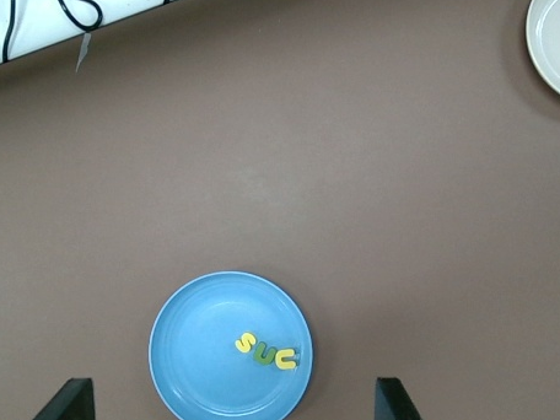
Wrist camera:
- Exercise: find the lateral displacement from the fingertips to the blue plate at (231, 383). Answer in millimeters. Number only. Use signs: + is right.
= -34
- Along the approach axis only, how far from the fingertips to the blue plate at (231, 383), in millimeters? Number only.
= 404
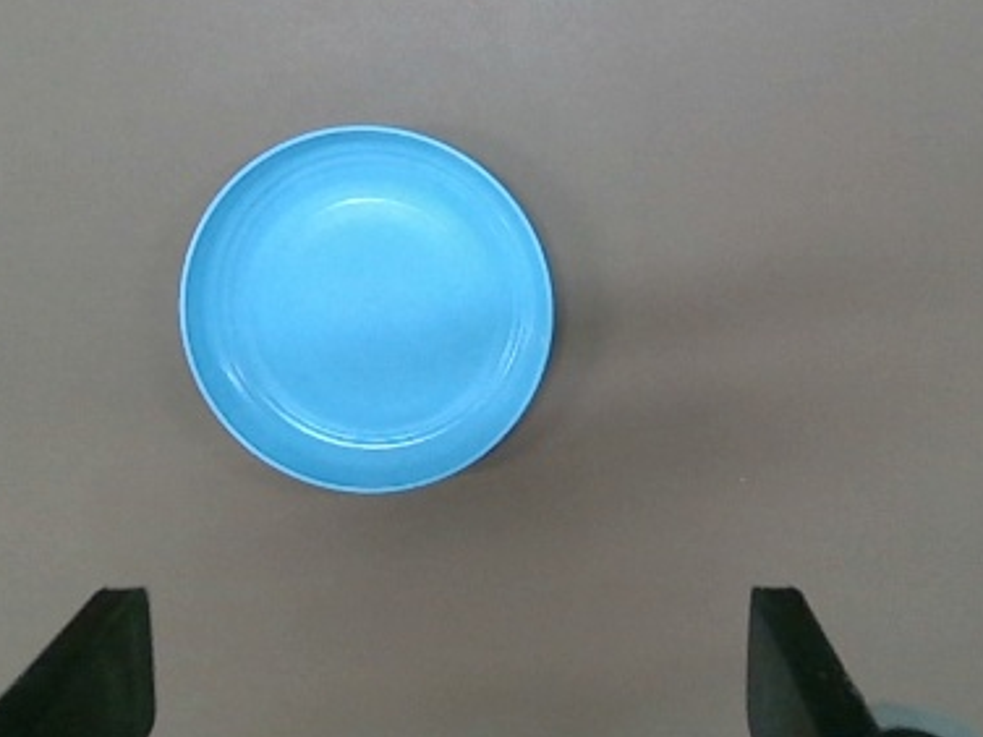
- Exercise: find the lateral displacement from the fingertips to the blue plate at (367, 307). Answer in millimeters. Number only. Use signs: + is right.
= -73
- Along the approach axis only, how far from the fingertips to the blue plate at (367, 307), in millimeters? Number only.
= 390
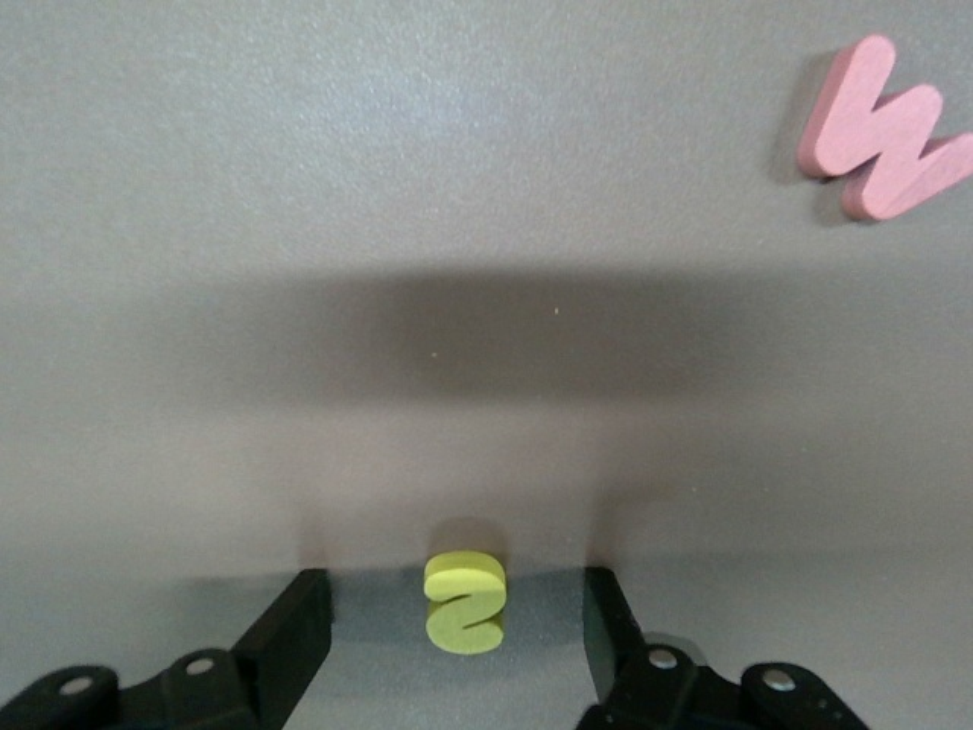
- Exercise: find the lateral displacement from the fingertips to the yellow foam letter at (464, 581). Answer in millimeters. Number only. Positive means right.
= 4
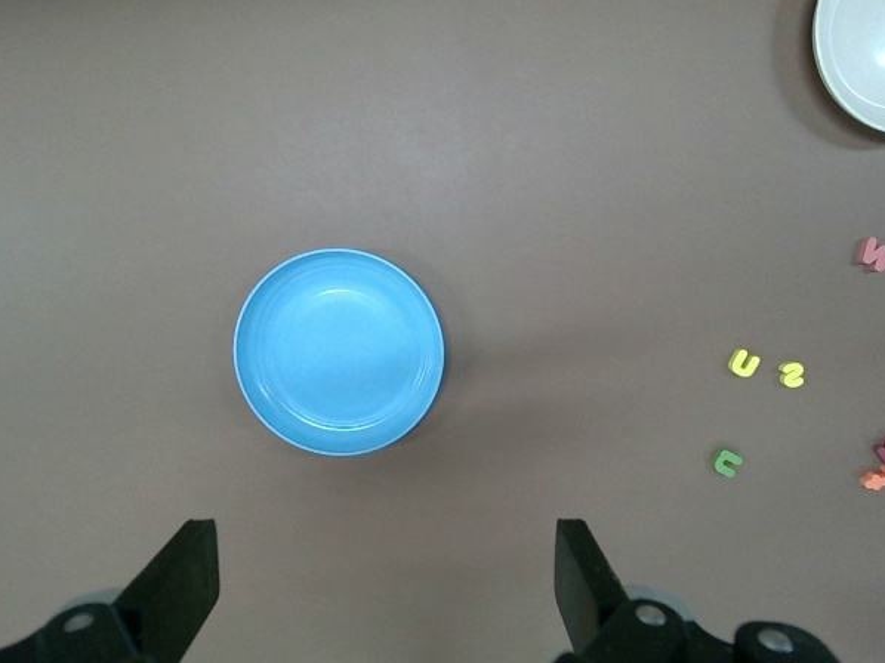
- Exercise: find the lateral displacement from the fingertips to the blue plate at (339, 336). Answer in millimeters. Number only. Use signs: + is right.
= -73
